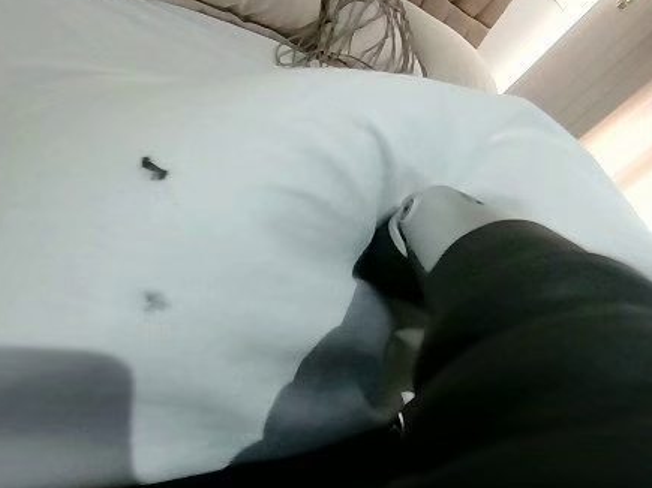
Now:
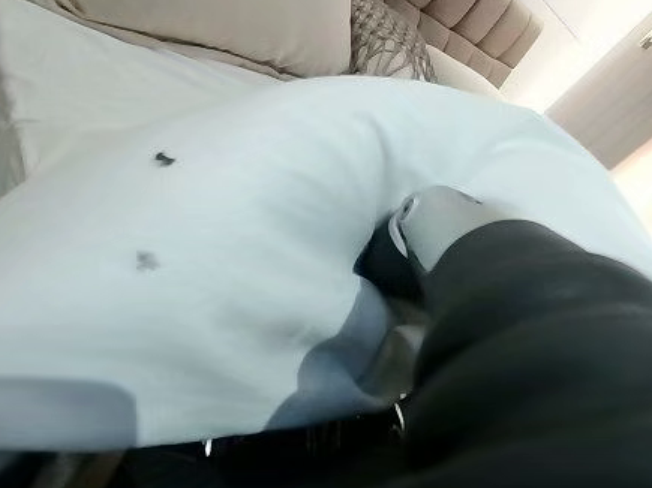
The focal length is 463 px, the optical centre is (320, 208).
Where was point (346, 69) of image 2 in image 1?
[317, 20]
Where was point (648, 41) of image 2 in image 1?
[624, 0]
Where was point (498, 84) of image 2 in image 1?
[475, 44]
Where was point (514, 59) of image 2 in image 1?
[492, 18]
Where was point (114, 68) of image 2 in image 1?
[52, 5]
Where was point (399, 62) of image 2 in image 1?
[373, 12]
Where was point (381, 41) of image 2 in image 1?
out of view
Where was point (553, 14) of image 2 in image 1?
out of view
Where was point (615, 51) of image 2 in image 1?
[591, 12]
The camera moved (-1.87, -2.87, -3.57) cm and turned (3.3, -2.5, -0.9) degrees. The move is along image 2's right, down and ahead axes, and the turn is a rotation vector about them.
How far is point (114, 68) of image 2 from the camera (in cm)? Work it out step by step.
Match in image 1: (52, 5)
Lens distortion: small
Without the rotation = (52, 5) rotated by (-3.3, 2.5, 0.9) degrees = (87, 37)
Disparity in y = 37 - 68 = -31 px
Pixels from centre = 37 - 208 = -171 px
Depth = (focal length × move down - pixels from centre × move ahead) / disparity = (463 × (-2.87) - (-171) × (-3.57)) / (-31) = (-1328.81 - 610.47) / (-31) = -1939.28 / (-31) = 62.6 cm
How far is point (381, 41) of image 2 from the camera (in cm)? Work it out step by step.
Match in image 1: out of view, so can't triangulate
Estimated depth ≈ 110.3 cm
